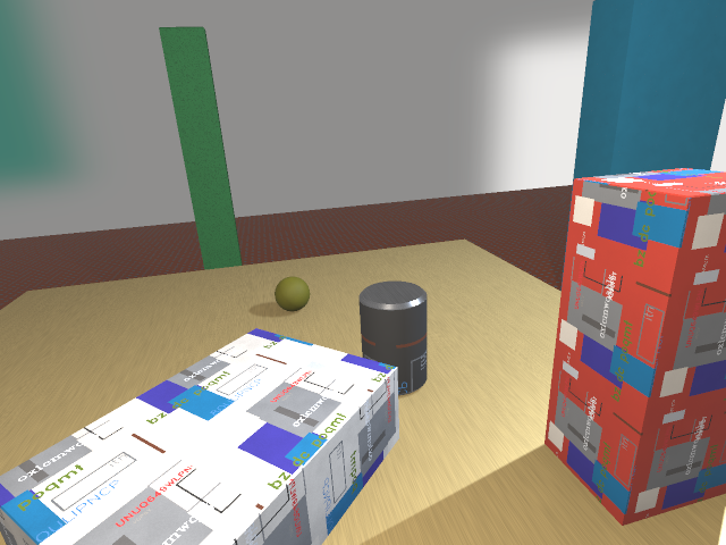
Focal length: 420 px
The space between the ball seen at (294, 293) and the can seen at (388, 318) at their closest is 0.194 metres.
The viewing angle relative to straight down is 70°.
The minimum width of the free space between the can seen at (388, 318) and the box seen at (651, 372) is 0.135 metres.
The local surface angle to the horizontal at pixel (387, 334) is 90°.
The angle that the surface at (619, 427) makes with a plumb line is 0°.
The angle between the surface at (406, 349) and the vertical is 0°.
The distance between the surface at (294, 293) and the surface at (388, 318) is 0.266 metres.
